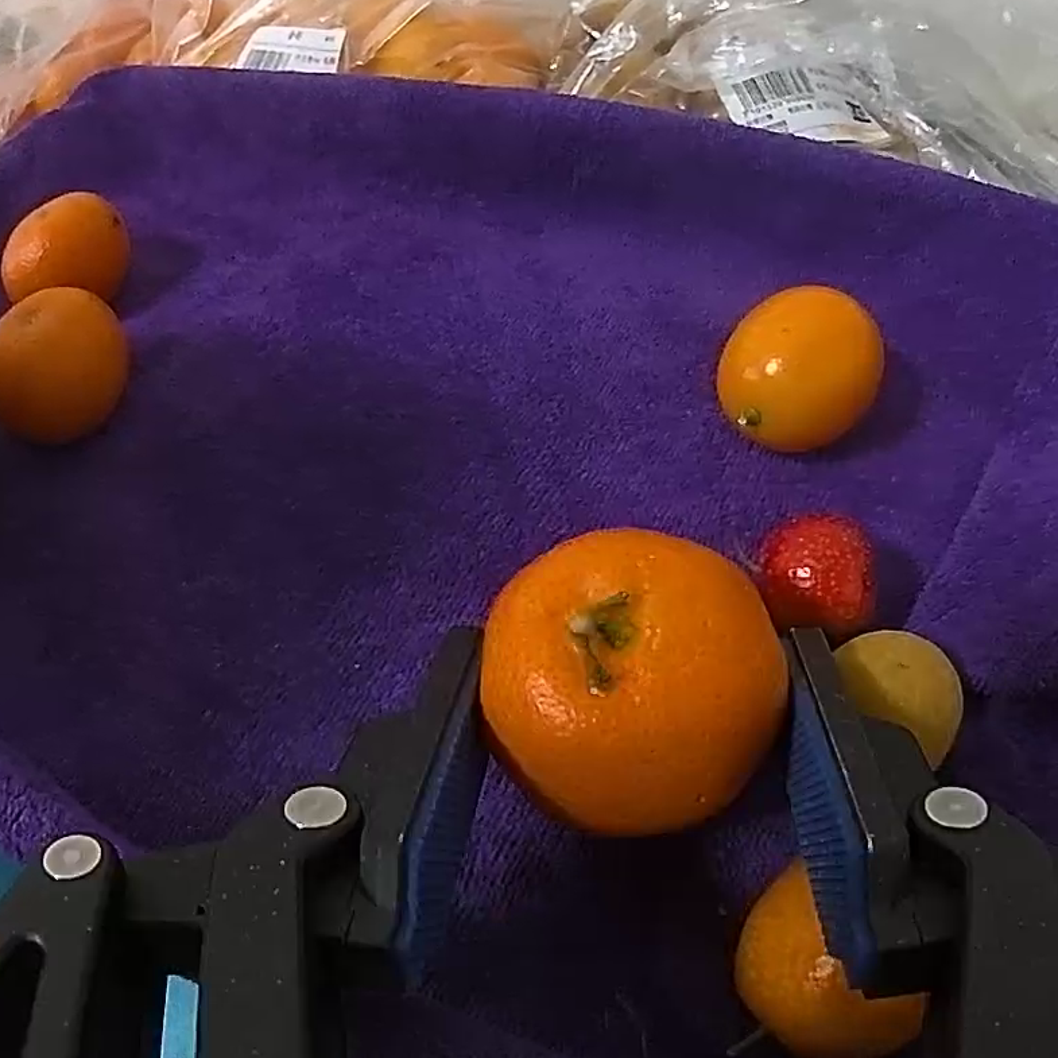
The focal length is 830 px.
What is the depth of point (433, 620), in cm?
14.3
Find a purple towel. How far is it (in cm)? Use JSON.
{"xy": [427, 328], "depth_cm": 19.5}
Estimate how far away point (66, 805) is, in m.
0.086
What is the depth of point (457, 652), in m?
0.106
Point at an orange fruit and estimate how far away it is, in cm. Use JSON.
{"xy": [636, 686], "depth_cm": 9.3}
